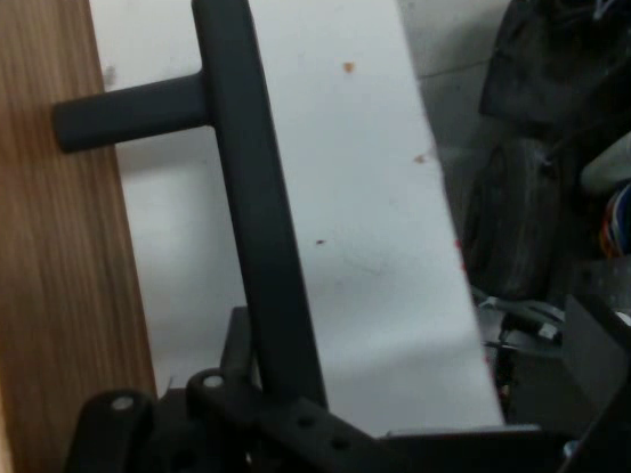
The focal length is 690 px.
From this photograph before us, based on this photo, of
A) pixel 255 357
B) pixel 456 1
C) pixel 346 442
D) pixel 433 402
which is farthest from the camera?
pixel 456 1

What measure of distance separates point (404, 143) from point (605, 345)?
104mm

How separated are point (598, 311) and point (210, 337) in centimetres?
12.4

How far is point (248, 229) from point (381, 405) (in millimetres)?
99

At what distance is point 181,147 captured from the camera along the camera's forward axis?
0.791ft

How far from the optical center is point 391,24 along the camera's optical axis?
0.790 feet

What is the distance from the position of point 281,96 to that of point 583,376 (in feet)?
0.44

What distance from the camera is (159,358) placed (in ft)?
0.77

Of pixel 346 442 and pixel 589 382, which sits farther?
pixel 589 382

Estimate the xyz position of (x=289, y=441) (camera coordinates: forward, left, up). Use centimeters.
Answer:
(10.9, 0.4, -3.2)

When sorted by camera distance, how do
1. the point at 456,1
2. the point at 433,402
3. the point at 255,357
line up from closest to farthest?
the point at 255,357 < the point at 433,402 < the point at 456,1

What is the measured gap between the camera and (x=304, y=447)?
0.351 feet

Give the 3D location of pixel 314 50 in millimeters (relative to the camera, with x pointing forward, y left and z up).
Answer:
(242, 0, 65)

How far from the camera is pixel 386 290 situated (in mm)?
233

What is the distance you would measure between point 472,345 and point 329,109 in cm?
9.4

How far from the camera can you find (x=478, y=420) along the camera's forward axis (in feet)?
0.75

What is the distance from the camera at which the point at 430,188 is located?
0.23 meters

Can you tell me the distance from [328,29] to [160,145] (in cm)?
7.1

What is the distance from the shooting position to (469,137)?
1.00 metres

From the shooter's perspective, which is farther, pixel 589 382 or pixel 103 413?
pixel 589 382

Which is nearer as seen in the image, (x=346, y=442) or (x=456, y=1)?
(x=346, y=442)

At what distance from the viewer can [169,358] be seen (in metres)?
0.23

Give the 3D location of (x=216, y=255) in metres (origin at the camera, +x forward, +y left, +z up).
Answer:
(0.237, 0.034, -0.007)
